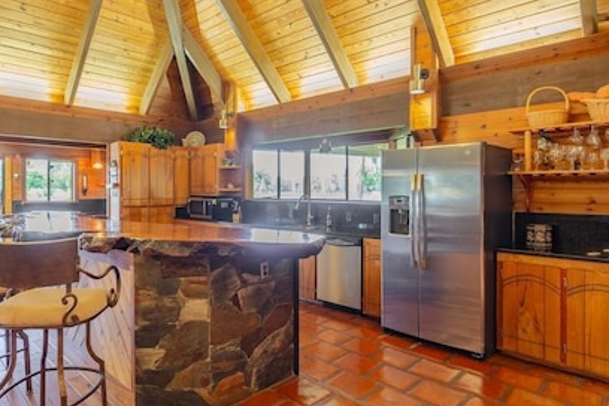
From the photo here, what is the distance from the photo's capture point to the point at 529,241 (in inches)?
153

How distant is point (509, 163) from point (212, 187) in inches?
172

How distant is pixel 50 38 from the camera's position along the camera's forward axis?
5384mm

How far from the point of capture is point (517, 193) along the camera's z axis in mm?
4033

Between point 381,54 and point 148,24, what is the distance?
11.1 feet

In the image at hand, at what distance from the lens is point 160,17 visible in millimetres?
5978

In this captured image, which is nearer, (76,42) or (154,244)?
(154,244)

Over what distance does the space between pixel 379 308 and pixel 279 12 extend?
138 inches

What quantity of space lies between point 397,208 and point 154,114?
4.88 meters

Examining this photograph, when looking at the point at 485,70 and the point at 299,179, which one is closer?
the point at 485,70

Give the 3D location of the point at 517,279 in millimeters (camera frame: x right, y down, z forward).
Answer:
(1682, 617, 3569)

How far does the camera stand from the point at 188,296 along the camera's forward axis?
2.44 m

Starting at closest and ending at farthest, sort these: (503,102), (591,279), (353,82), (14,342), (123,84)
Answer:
(14,342) < (591,279) < (503,102) < (353,82) < (123,84)

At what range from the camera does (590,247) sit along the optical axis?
368 centimetres

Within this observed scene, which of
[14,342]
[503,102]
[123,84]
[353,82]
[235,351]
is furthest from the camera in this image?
[123,84]

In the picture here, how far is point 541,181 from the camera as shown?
393cm

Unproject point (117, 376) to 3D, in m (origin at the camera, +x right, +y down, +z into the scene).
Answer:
(-1.27, 1.18, 2.79)

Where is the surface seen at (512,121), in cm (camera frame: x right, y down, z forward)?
(189, -74, 410)

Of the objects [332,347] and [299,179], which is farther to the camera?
[299,179]

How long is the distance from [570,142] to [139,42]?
5493mm

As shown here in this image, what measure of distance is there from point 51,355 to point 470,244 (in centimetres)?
345

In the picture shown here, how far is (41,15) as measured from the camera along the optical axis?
512cm

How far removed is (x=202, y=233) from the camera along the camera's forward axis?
8.55ft
